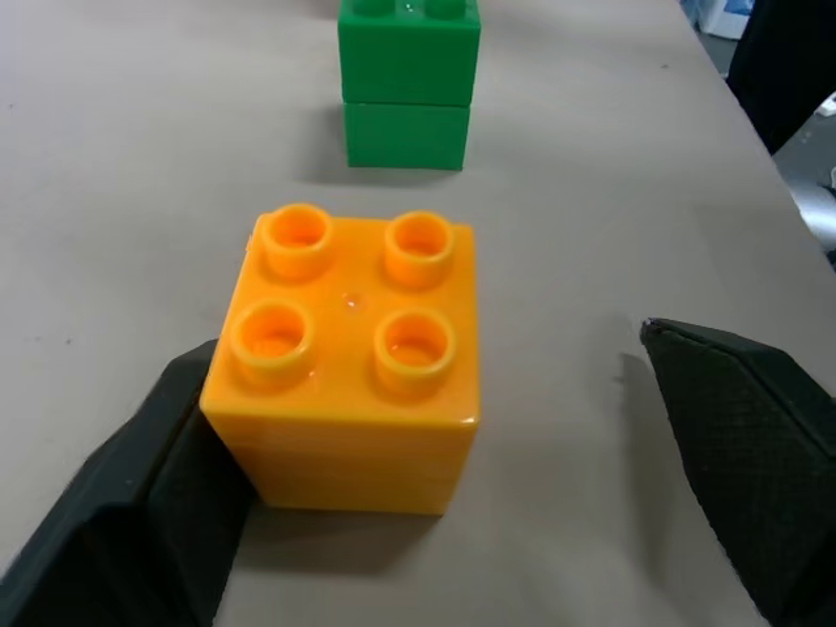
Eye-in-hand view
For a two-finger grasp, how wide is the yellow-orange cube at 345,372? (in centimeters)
about 3.3 centimeters
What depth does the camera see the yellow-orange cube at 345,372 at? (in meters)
about 0.063 meters
